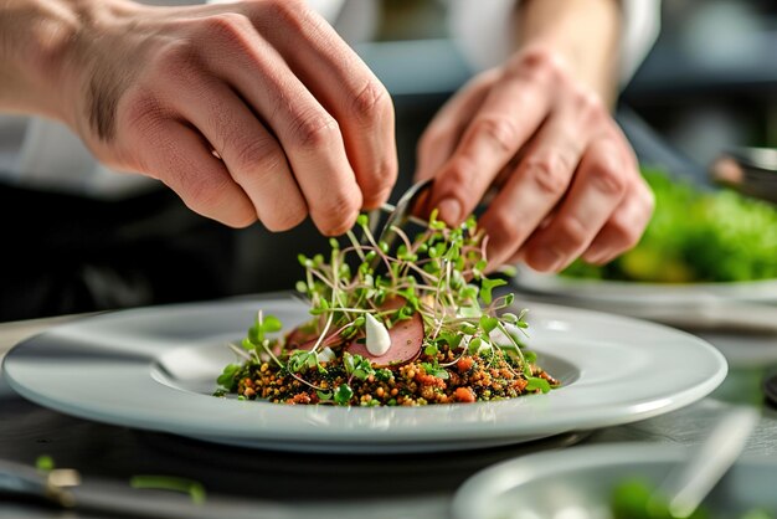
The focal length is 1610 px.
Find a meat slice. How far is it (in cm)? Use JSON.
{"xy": [399, 340], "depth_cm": 63.5}
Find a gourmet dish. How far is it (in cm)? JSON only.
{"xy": [392, 328], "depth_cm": 65.0}
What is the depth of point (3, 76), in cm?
73.0
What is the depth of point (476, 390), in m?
0.61
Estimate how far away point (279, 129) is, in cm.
61.2
